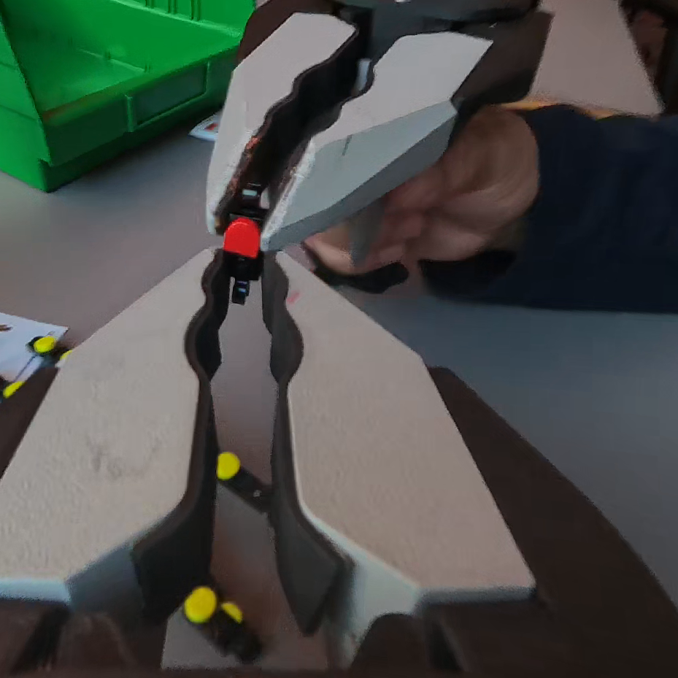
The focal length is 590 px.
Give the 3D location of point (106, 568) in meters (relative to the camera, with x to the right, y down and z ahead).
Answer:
(-0.027, 0.025, 0.064)

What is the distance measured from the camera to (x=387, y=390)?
9.3 cm

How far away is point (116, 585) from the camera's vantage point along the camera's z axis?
0.210 feet

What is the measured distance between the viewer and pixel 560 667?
0.063 meters

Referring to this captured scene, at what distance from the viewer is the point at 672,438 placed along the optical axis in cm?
27.0

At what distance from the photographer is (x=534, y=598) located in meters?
0.069

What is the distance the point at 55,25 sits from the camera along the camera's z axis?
0.482 meters

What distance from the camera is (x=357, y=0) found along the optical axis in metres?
0.192

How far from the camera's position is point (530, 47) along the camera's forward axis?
6.97 inches

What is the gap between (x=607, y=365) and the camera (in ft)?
0.972
